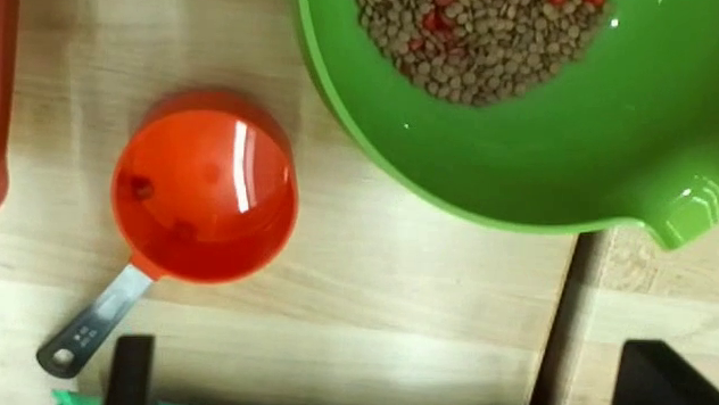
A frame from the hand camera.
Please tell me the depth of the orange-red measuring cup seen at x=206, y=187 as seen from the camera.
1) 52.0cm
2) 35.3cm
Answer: 2)
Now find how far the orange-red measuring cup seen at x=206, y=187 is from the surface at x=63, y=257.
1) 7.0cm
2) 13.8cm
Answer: 1)
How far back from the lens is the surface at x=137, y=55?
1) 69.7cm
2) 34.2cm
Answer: 2)
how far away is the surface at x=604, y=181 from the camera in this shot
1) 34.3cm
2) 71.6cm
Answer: 1)
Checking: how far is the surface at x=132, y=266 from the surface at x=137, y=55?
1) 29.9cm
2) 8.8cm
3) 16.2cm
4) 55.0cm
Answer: 2)
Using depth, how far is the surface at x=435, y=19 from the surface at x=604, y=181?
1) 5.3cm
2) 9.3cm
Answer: 2)
